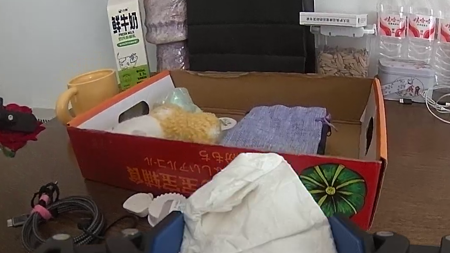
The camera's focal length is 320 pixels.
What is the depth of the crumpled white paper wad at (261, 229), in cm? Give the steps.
Actual span ~ 5.6 cm
Opposite edges: (185, 224), (332, 235)
Span in the image = sqrt((332 - 185)**2 + (235 - 224)**2) = 147 px
Distance = focal length * actual span / span in the image = 320 * 5.6 / 147 = 12.2 cm
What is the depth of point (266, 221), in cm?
11.7
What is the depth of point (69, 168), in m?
0.365
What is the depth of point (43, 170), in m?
0.365
